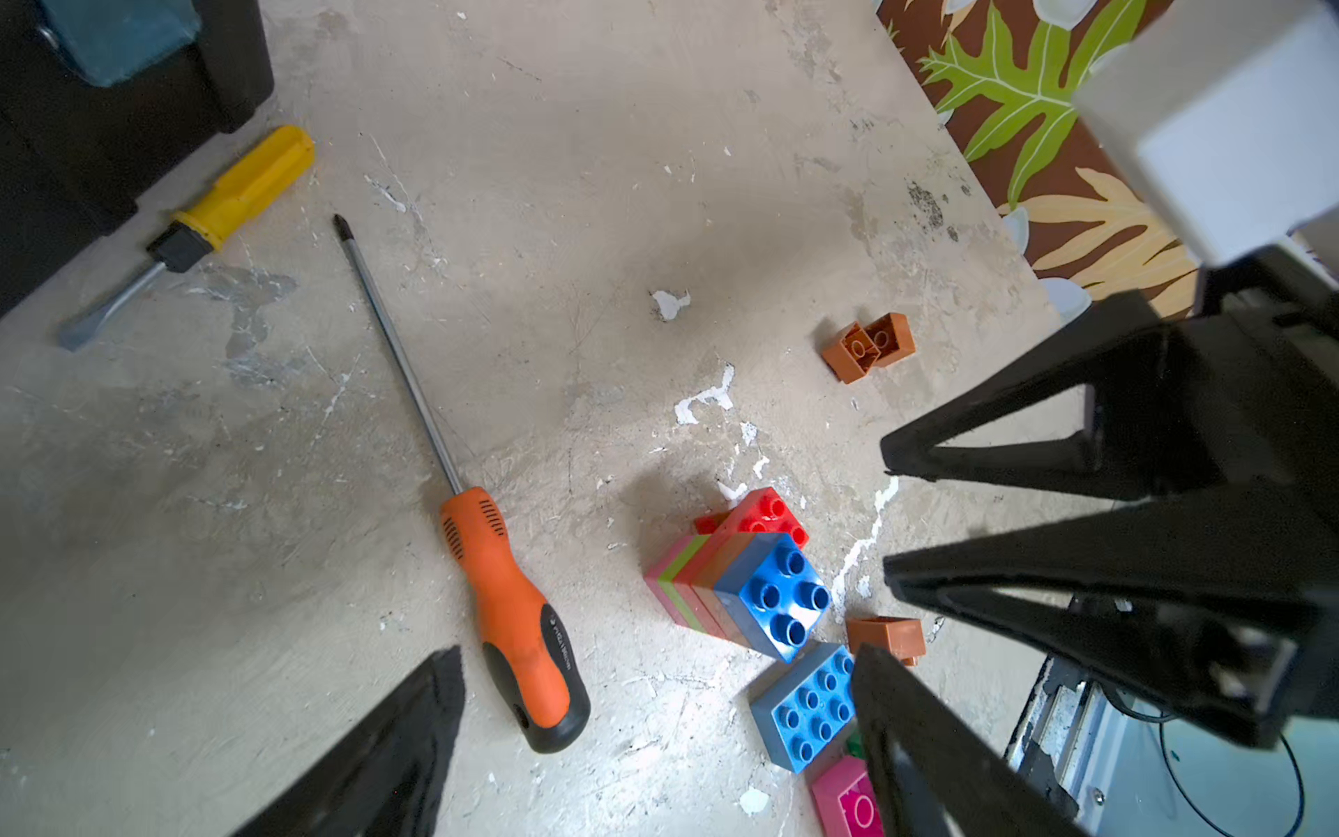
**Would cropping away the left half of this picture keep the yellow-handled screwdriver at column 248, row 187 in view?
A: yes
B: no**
B

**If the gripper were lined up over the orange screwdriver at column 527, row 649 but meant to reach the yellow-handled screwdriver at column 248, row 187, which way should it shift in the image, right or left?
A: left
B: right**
A

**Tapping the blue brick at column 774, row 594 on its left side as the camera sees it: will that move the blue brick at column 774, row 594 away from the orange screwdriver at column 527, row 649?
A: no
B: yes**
B

